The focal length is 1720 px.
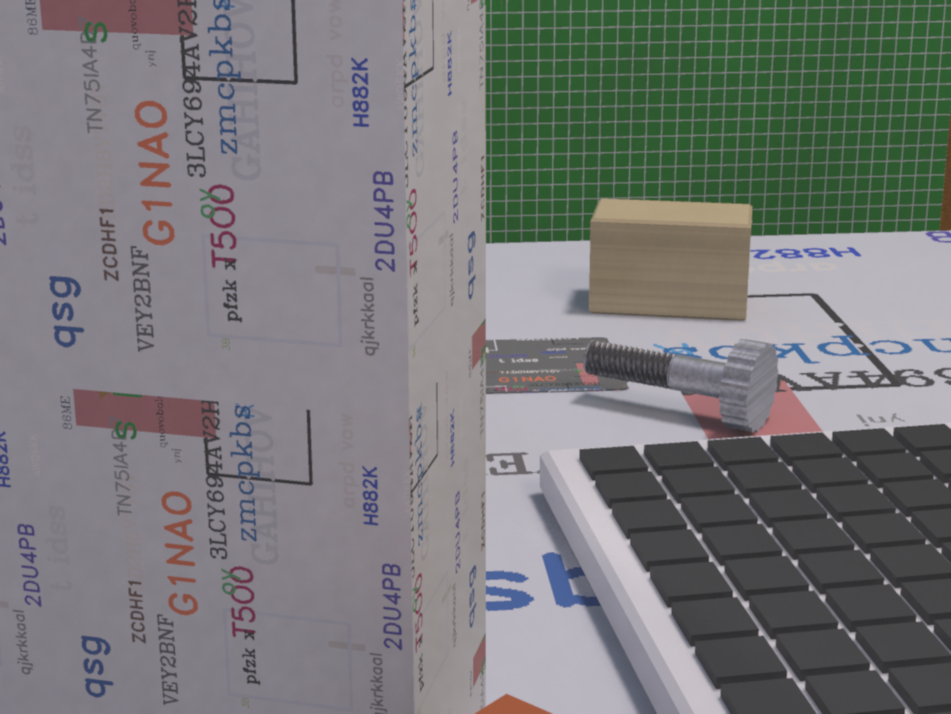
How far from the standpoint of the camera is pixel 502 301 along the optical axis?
0.679 m

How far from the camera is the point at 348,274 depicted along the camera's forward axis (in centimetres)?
29.4

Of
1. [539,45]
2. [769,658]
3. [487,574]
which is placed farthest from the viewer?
[539,45]

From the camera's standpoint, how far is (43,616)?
0.333m

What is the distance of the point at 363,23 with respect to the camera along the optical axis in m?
0.279

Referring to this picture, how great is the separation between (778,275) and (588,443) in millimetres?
202

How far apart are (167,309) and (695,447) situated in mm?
226

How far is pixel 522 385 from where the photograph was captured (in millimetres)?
587

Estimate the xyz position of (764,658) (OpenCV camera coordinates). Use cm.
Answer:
(6.4, 6.6, 37.9)

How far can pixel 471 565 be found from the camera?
0.358 metres

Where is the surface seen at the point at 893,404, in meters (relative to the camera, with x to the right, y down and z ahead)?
(0.139, 0.016, 0.572)

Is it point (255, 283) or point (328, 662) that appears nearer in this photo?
point (255, 283)

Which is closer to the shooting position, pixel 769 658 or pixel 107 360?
pixel 107 360

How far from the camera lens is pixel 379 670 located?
0.318m

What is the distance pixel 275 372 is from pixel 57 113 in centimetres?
5.8

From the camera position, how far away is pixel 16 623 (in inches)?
13.18

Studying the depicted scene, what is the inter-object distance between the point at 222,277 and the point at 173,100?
0.103ft
